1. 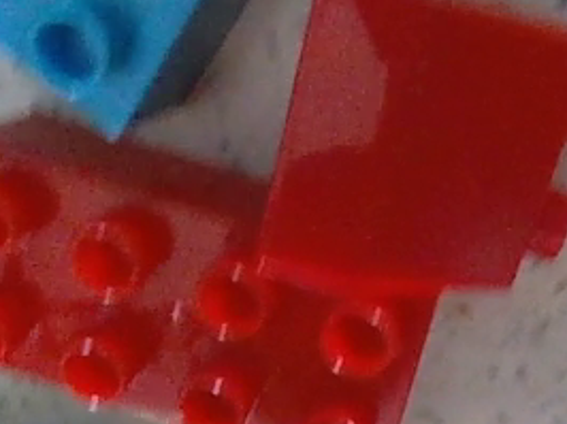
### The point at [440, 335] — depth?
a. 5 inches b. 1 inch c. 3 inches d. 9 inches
a

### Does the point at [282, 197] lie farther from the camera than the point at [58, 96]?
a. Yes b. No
b

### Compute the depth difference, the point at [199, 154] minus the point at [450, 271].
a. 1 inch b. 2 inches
a

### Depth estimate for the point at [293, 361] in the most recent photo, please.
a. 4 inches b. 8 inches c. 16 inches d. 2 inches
a

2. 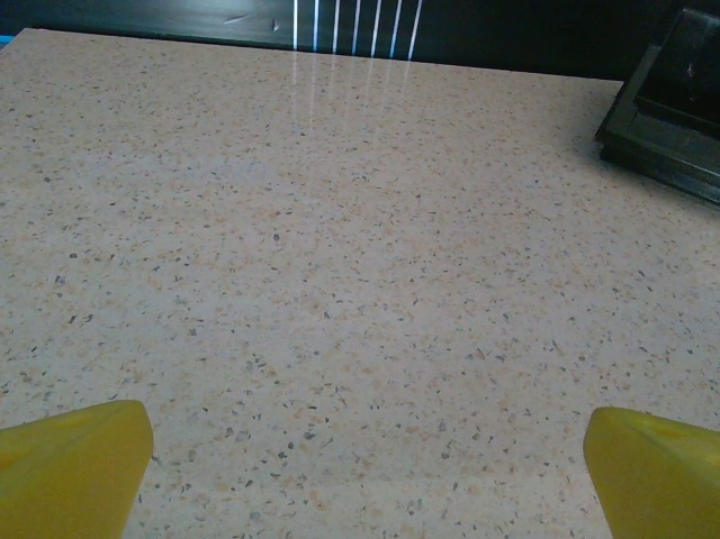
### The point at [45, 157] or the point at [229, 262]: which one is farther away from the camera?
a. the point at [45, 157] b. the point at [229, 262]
a

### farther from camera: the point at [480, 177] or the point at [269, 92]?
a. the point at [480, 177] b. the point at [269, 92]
b

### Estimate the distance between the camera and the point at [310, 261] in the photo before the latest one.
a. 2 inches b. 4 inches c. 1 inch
b

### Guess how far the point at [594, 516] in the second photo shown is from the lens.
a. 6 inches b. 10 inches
a

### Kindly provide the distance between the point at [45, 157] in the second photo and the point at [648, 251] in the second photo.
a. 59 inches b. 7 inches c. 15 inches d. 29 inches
c

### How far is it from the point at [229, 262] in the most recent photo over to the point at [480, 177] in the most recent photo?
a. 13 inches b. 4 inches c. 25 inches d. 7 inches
d

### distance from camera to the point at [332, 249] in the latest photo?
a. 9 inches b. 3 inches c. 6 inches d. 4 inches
a

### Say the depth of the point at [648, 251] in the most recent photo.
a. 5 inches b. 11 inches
b

